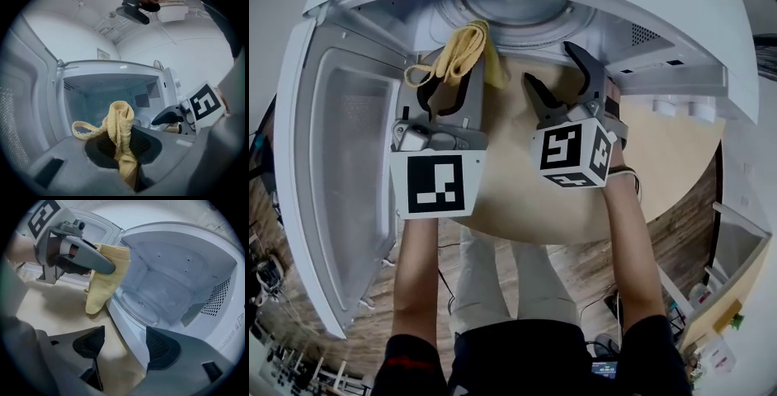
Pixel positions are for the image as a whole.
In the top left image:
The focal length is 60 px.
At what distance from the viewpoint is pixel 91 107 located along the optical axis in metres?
0.325

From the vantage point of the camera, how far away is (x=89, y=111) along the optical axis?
31.0cm

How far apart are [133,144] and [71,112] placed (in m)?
0.139

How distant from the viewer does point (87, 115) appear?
28.6cm

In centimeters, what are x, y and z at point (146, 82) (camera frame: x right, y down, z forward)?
(11.5, -6.8, 26.3)

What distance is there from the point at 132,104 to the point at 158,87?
22.8 centimetres

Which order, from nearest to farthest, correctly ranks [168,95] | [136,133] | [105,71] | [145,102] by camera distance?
1. [136,133]
2. [105,71]
3. [168,95]
4. [145,102]

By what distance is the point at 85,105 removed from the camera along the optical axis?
28.5cm

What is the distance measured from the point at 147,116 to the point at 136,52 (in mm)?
1926

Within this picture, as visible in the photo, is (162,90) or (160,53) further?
(160,53)

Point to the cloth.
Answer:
(120, 123)

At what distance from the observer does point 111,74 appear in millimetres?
124

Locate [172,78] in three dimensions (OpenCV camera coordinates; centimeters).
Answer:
(19.8, -7.6, 18.3)

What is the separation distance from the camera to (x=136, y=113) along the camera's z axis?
1.186 feet

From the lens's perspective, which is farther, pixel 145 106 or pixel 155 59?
pixel 155 59

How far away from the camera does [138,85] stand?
318 millimetres

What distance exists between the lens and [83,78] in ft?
0.350

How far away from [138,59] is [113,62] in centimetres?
178.4
